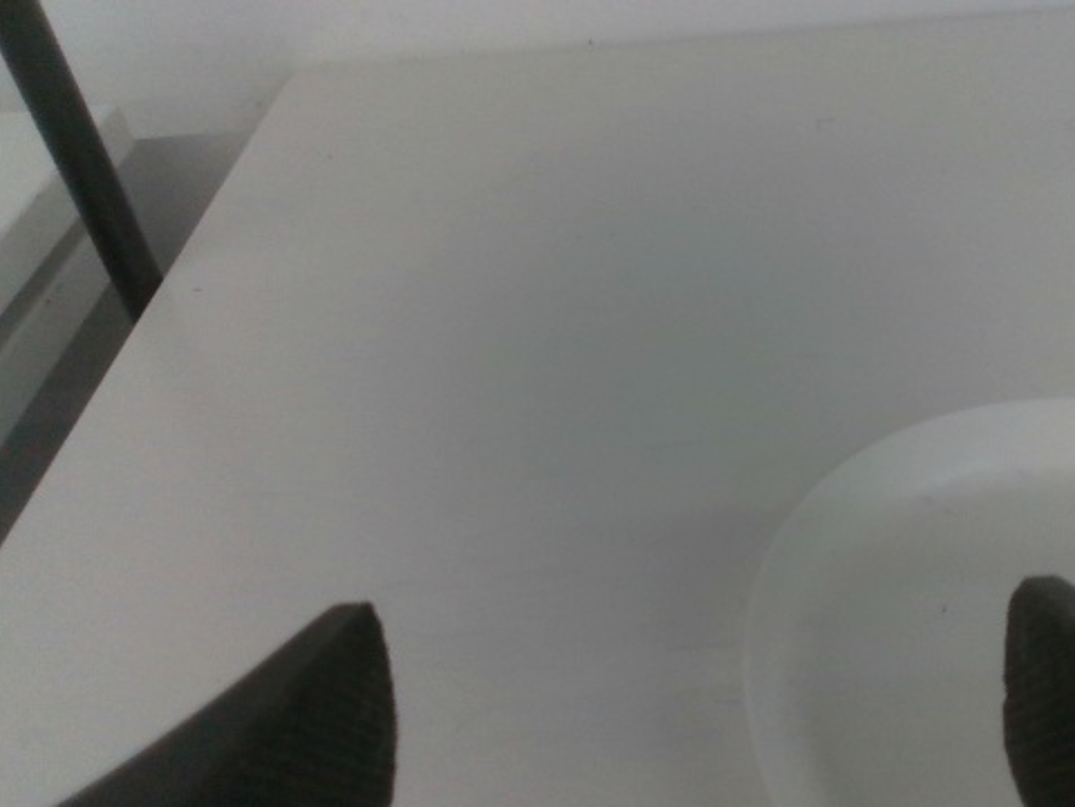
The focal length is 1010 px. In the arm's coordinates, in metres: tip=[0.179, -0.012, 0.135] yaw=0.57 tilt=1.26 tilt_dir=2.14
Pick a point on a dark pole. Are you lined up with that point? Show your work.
Dark pole: at (59, 124)
Spot straight below the gripper: below the picture
Offset right in the picture ≈ -0.222 m
Offset up in the picture ≈ 0.278 m
Picture right, in the arm's axes = (cos(yaw), sin(yaw)) = (cos(0.57), sin(0.57)) = (0.842, 0.540)
Picture up, in the arm's axes = (-sin(yaw), cos(yaw)) = (-0.540, 0.842)
Move = offset right × picture right + offset up × picture up = -0.222 × (0.842, 0.540) + 0.278 × (-0.540, 0.842) = (-0.337, 0.114) m
New position = tip + move = (0.179, -0.012) + (-0.337, 0.114) = (-0.158, 0.102) m
Length of the move = √((-0.337)² + 0.114²) = 0.356 m
Lined up (within 0.02 m)? 0.356 ≥ 0.02, so no
